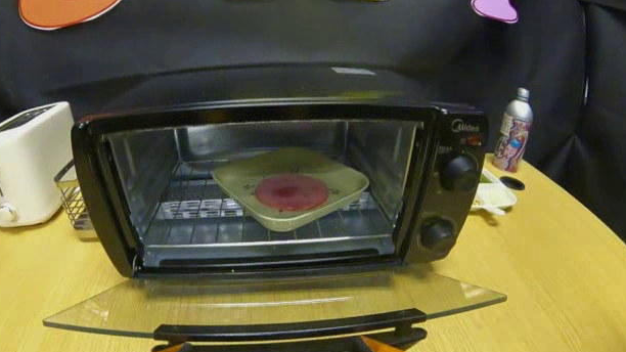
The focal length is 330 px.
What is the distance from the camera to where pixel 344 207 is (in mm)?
329

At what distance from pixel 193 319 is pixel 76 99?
52.0 cm

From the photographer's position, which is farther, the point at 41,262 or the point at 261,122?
the point at 41,262

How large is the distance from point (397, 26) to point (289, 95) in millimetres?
471

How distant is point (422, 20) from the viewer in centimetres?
56.5

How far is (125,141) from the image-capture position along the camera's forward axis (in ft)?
0.747

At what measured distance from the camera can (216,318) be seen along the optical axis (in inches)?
9.66

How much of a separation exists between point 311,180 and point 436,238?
148 mm

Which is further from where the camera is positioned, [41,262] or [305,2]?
[305,2]

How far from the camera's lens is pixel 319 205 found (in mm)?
312

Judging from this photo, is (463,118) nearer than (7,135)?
Yes

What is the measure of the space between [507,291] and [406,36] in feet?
1.737

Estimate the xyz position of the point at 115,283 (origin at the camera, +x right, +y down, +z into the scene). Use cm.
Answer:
(-19.8, 12.0, 26.8)

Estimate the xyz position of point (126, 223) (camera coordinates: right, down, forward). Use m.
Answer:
(-0.151, 0.041, 0.231)

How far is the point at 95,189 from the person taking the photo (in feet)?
0.666

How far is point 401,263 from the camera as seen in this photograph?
29.0cm

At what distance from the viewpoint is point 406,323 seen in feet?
0.501
